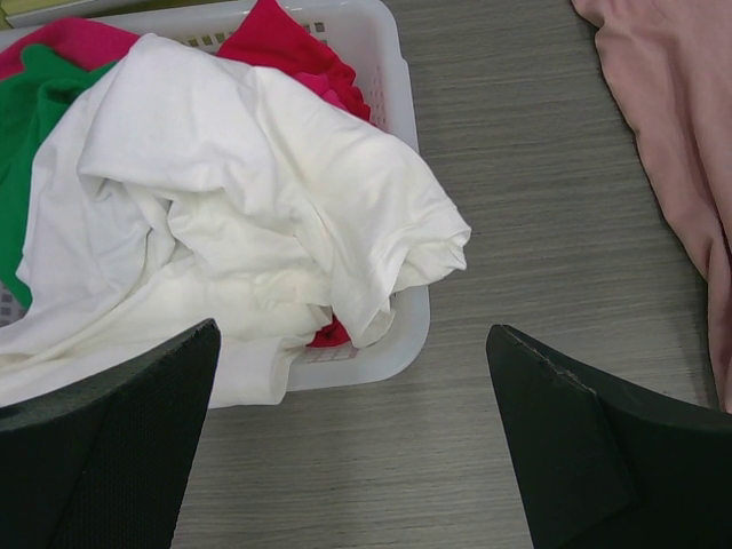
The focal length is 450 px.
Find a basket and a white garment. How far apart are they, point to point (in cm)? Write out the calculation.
Basket: pixel (357, 28), depth: about 31.2 cm
White garment: pixel (201, 189), depth: about 22.4 cm
Gap in the image plane: about 15.1 cm
Depth gap = 31.2 - 22.4 = 8.8 cm
Total distance = sqrt(gap in the image plane^2 + depth gap^2) = sqrt(15.1^2 + 8.8^2) = 17.5 cm
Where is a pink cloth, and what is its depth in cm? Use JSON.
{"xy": [665, 50], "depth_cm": 37.9}
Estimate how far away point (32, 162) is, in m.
0.277
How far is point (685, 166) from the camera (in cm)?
36.2
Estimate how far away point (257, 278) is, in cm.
26.7
